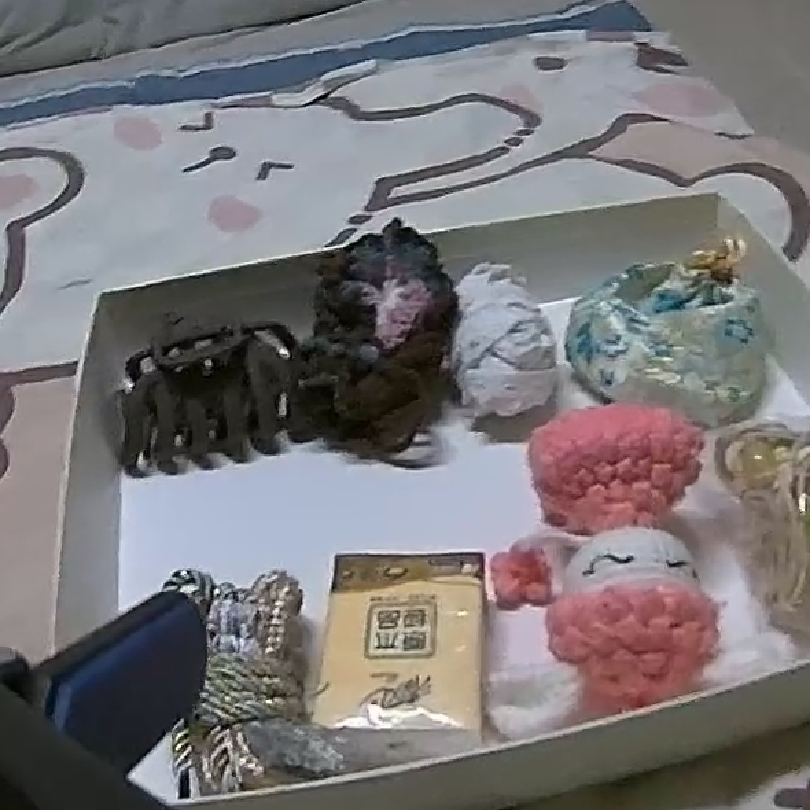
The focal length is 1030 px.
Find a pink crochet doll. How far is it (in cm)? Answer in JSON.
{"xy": [630, 577], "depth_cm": 31.2}
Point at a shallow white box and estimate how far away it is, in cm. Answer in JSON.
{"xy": [88, 440], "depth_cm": 38.9}
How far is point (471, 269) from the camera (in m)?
0.494
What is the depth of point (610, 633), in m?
0.303
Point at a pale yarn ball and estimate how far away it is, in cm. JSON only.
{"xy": [507, 343], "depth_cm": 42.4}
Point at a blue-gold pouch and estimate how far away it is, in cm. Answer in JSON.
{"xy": [672, 343], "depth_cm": 44.0}
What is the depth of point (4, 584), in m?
0.363
